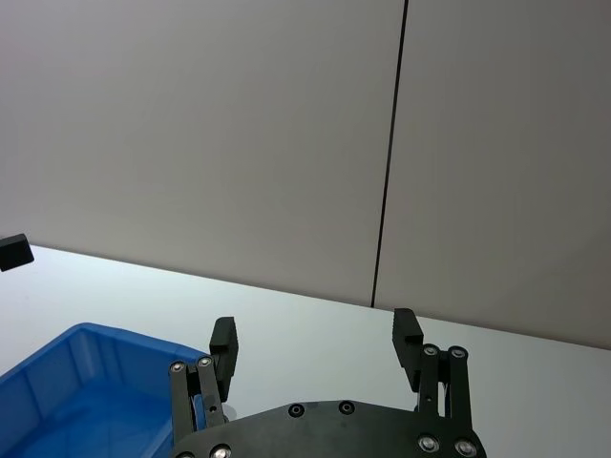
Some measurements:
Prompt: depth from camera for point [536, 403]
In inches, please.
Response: 16.1 inches

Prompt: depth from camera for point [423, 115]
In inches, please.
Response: 17.8 inches

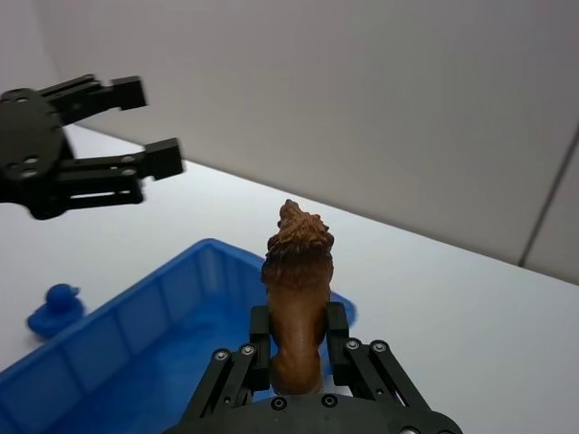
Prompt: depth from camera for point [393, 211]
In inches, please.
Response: 21.1 inches

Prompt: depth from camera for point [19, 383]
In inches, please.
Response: 10.5 inches

